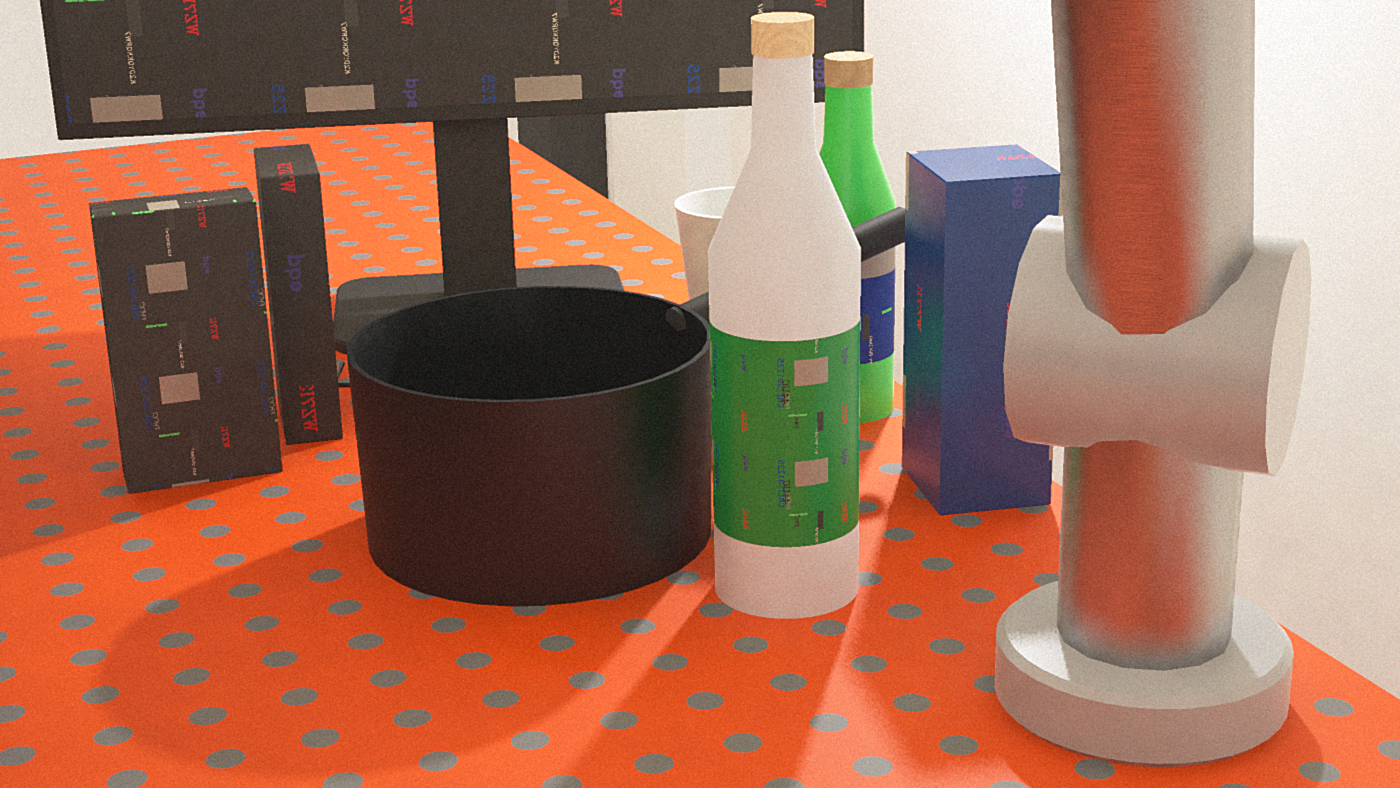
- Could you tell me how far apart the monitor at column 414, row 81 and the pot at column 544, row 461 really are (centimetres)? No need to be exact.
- 52 centimetres.
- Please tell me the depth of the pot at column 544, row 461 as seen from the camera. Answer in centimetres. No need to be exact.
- 103 centimetres.
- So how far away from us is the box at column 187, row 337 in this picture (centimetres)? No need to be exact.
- 120 centimetres.
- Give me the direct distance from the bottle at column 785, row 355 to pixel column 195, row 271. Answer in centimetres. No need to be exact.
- 39 centimetres.
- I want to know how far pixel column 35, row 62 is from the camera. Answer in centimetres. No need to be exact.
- 341 centimetres.
